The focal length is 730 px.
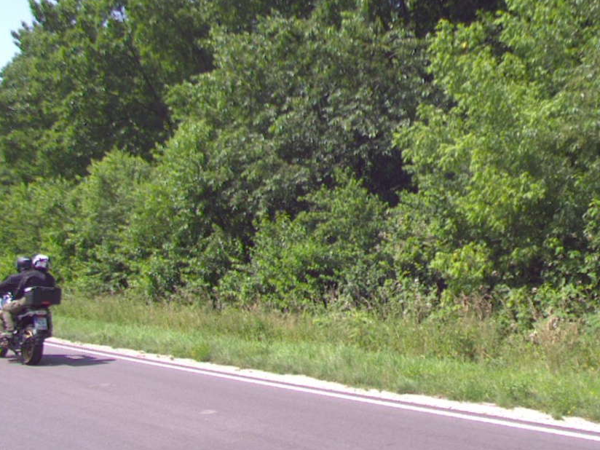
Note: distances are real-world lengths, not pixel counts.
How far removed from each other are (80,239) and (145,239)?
173 inches

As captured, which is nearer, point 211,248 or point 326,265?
point 326,265

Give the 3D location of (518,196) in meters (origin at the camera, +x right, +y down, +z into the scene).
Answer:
(3.70, -0.48, 11.98)

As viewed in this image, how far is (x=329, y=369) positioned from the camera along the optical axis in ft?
32.2

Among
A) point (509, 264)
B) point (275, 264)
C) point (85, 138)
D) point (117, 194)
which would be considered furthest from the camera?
point (85, 138)

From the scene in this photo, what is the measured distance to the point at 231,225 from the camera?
20.7 metres

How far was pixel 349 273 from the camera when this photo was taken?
15.9 metres

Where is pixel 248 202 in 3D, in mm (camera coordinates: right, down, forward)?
(-1493, -641, 22242)

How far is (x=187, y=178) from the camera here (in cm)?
2092

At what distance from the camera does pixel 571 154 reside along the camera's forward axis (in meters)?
12.9

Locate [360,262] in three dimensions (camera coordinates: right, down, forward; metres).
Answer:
(1.30, 0.78, 15.39)

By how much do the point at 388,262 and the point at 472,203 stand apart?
11.7 ft

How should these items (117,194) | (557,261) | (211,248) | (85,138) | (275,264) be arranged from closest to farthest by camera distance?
(557,261) → (275,264) → (211,248) → (117,194) → (85,138)

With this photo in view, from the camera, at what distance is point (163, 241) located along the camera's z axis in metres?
23.6

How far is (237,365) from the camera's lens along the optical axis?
449 inches

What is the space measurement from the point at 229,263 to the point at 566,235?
999 centimetres

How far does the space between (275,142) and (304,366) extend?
10.1 m

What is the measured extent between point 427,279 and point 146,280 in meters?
9.81

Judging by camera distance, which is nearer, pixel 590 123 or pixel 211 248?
pixel 590 123

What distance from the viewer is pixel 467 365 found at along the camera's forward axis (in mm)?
9587

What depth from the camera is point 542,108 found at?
515 inches

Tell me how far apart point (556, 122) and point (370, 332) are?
182 inches

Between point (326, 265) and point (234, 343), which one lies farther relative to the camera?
point (326, 265)
